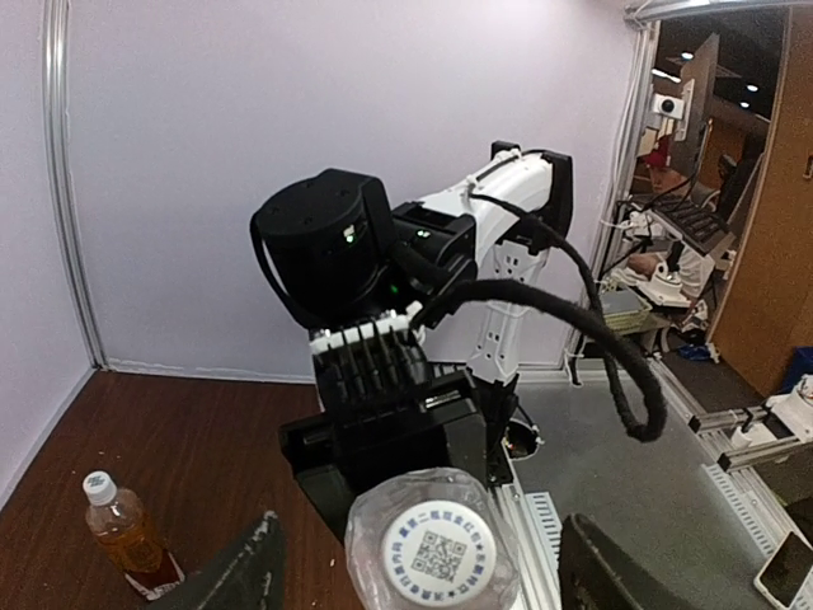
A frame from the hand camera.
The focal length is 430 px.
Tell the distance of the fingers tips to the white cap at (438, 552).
0.006 metres.
